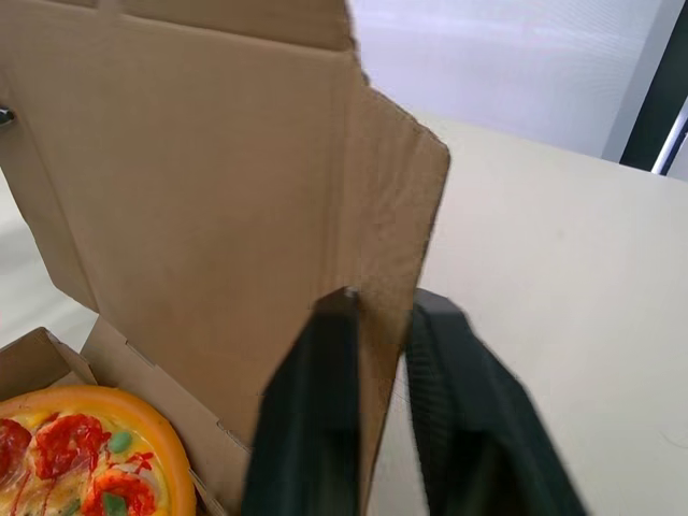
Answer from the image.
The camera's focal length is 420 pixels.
I need the depth offset of point [76, 382] relative to point [118, 459], please. (Unit: centimeters) Roughly is fine. Spell it out.
=> Five centimetres
Could you check if point [27, 112] is closer to the camera than 30 centimetres? (yes/no)
=> Yes
Measure the straight-line distance from point [118, 459] to point [74, 237]. (Unit: centimeters) Roughly is fine. Spell it out.
=> Eleven centimetres
